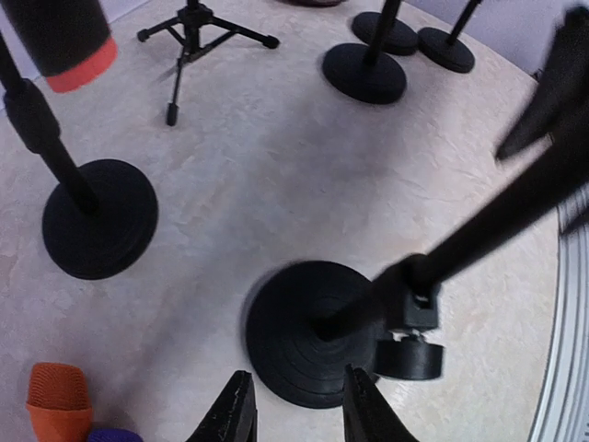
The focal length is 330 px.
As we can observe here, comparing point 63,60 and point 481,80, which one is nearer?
point 63,60

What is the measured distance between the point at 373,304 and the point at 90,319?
20.9 centimetres

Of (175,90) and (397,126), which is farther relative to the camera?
(397,126)

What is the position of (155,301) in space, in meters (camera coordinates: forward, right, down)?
(0.226, -0.107, 0.061)

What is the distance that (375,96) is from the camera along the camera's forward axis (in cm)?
35.7

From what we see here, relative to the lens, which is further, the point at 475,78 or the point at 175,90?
the point at 475,78

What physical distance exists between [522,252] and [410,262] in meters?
0.295

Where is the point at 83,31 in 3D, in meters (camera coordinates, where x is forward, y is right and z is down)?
(0.082, -0.073, -0.065)

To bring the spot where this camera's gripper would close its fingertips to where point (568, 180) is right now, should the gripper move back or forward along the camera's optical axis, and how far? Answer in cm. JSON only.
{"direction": "back", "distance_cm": 4.5}

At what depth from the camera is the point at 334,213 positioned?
286mm

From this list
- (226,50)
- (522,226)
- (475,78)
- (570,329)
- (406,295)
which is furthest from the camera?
(475,78)

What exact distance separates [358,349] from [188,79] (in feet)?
1.076

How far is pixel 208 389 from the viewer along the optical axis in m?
0.204

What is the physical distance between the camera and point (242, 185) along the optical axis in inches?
11.19

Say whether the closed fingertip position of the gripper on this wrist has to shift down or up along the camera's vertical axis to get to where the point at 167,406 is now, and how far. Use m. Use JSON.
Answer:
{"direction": "down", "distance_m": 0.080}

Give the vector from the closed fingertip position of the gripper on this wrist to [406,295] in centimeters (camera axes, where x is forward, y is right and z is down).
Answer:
(0.7, 3.5, -2.7)

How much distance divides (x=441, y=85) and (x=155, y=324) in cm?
46.6

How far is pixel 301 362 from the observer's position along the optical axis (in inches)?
8.41

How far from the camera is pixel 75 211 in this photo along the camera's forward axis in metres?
0.227

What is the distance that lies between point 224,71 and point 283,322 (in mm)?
290

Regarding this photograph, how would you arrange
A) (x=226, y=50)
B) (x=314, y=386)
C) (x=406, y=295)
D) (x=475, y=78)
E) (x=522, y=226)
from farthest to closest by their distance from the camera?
(x=475, y=78)
(x=226, y=50)
(x=314, y=386)
(x=406, y=295)
(x=522, y=226)

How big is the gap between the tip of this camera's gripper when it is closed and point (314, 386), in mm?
131

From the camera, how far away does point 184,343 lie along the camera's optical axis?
0.217m

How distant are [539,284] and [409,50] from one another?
14.80 inches

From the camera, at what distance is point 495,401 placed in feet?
0.742

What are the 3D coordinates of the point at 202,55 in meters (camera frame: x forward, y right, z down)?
(0.346, -0.113, -0.199)

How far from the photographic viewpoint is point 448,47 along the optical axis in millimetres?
453
